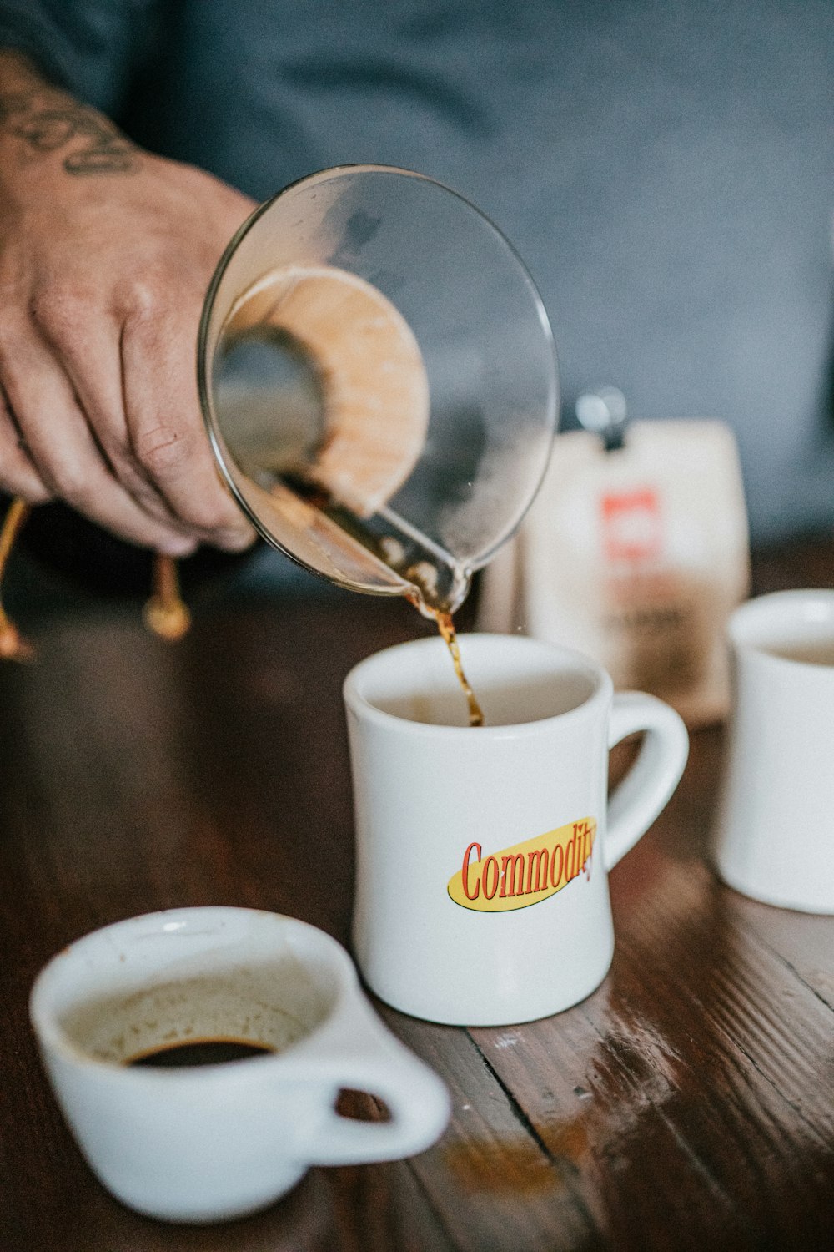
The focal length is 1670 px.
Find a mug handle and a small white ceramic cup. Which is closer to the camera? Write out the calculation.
Mug handle: at (644, 769), depth ≈ 53.4 cm
Small white ceramic cup: at (237, 1099), depth ≈ 38.8 cm
Comparison: 38.8 < 53.4
Closer to the camera: small white ceramic cup
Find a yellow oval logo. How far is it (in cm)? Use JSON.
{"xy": [524, 869], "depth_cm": 47.5}
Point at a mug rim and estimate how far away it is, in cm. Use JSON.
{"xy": [137, 924], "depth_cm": 44.8}
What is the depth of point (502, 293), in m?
0.538
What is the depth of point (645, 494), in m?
0.684
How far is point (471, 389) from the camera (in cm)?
55.3
